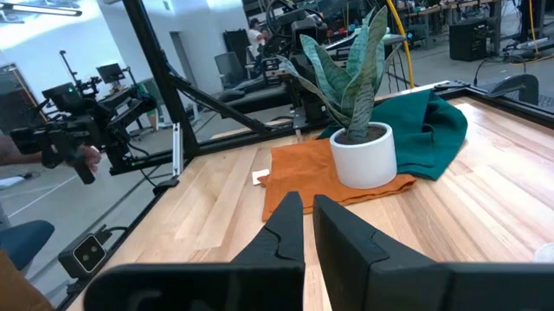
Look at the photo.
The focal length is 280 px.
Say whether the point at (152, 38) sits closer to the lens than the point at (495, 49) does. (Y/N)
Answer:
Y.
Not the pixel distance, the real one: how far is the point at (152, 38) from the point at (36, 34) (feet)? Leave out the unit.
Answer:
15.1
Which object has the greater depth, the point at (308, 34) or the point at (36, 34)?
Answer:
point at (36, 34)
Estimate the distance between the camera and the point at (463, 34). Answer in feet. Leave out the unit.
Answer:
12.5
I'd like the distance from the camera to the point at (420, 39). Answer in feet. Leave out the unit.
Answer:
16.4
